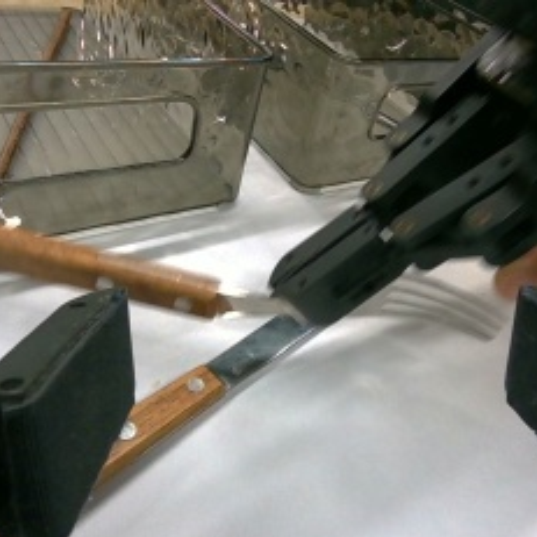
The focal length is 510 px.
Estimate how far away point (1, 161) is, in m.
0.232
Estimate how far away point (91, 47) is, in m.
0.350
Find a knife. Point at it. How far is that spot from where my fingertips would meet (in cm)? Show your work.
Where the fingertips would meet: at (323, 313), depth ≈ 11.4 cm
Knife: at (187, 398), depth ≈ 16.4 cm
Ahead = object depth - fingertip depth = 16.4 - 11.4 = 5.0 cm
Right of the fingertips ≈ -4.0 cm
Down from the fingertips ≈ 3.1 cm
Total distance = sqrt(ahead^2 + right^2 + down^2) = sqrt(5.0^2 + (-4.0)^2 + 3.1^2) = 7.1 cm
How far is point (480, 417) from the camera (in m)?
0.197
